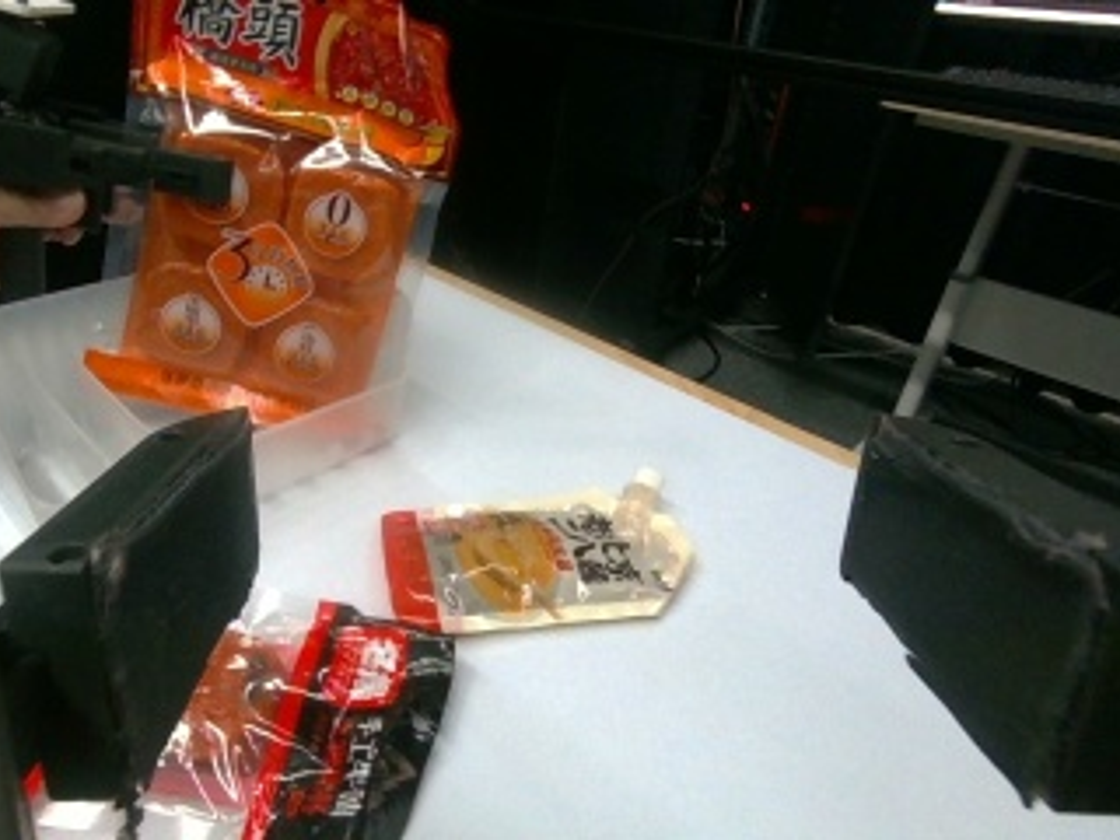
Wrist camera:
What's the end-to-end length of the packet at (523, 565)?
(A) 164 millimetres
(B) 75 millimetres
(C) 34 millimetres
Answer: (A) 164 millimetres
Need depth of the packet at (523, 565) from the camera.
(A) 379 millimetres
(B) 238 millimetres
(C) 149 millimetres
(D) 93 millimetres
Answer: (A) 379 millimetres
